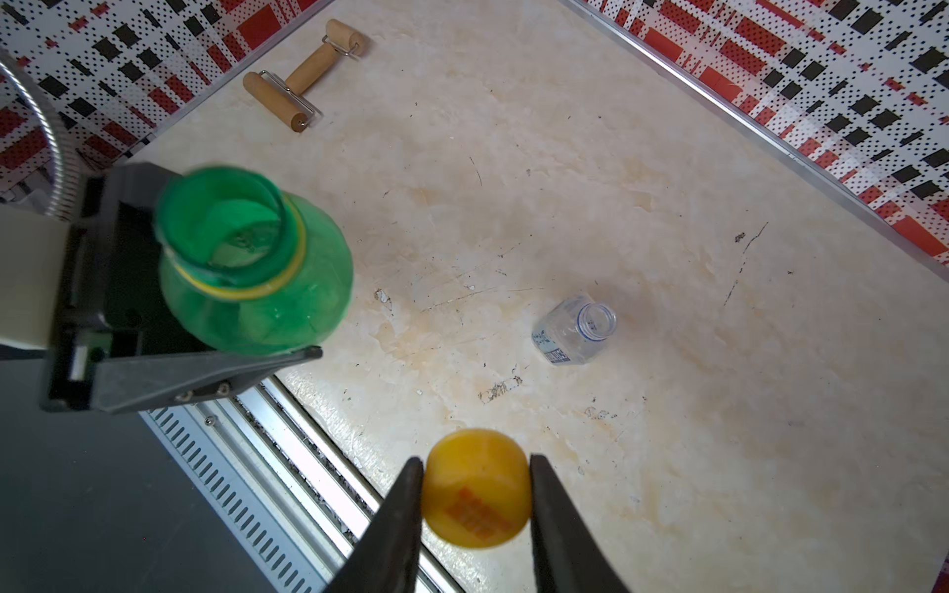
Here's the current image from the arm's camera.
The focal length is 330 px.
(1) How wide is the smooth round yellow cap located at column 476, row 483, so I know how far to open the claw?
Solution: roughly 2.7 centimeters
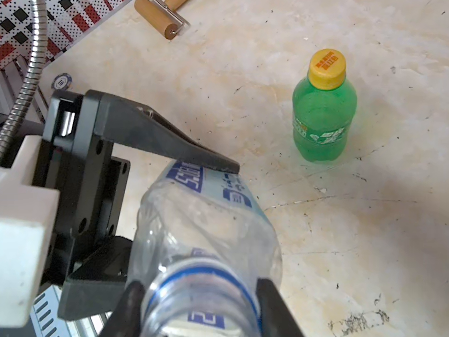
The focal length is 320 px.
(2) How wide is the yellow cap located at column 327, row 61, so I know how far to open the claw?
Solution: roughly 2.9 centimeters
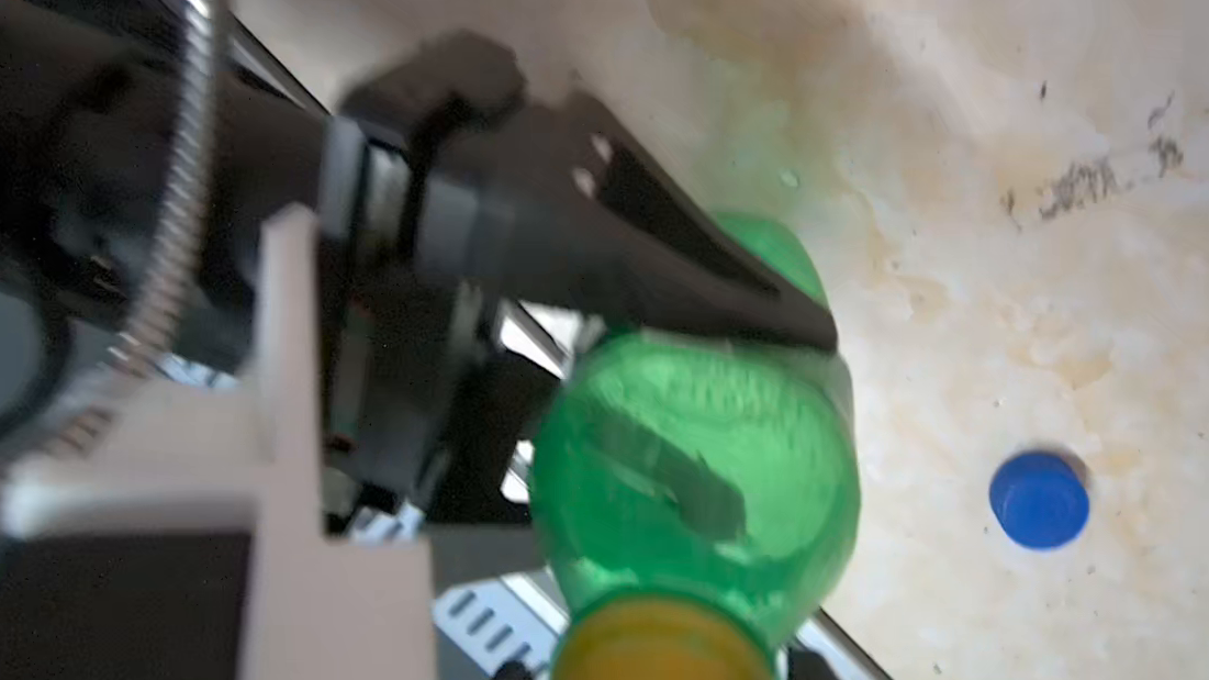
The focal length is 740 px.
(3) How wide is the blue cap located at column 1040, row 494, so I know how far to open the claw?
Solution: roughly 3.2 centimeters
